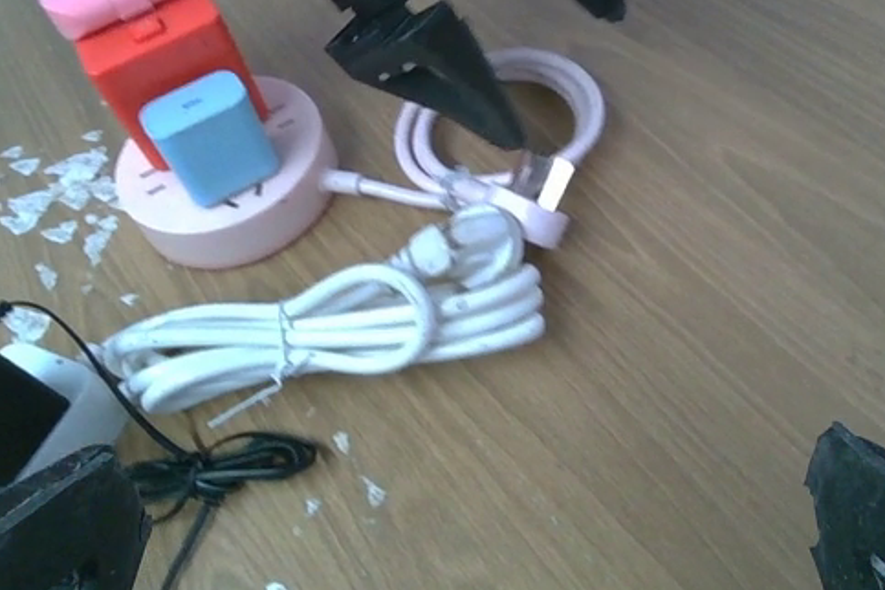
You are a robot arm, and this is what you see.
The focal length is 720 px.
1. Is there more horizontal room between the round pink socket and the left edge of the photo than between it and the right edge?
No
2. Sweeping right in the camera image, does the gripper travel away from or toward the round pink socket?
Away from
